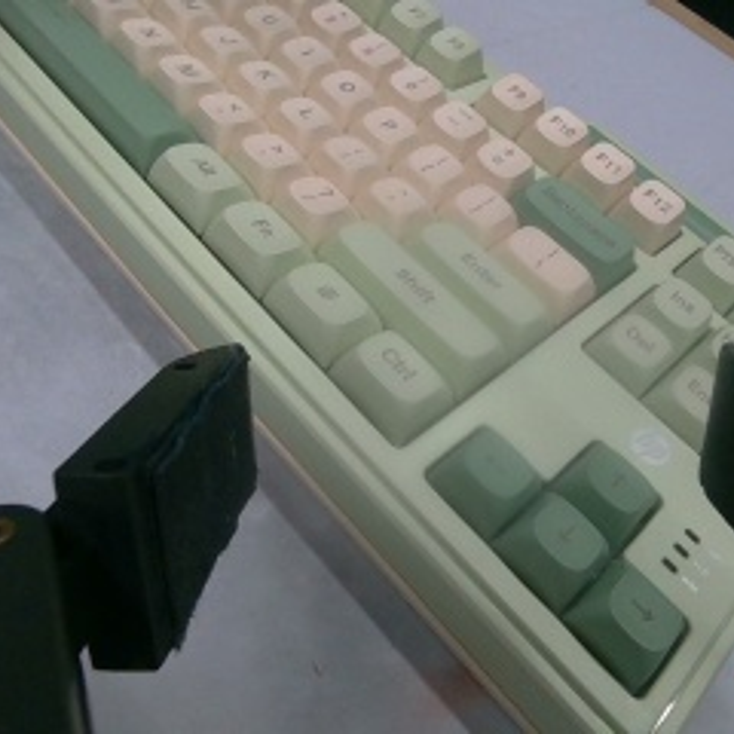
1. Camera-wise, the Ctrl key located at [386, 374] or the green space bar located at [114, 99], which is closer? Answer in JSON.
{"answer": "Ctrl key"}
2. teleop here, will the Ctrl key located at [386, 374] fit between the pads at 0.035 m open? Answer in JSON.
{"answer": true}
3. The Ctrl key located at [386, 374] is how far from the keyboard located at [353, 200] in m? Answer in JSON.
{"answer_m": 0.058}
